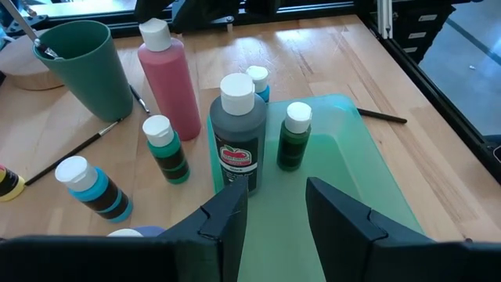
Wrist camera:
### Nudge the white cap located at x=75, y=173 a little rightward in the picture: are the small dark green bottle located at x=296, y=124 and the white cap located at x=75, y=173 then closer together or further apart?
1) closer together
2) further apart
1

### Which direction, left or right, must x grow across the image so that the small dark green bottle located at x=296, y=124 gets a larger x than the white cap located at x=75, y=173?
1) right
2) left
1

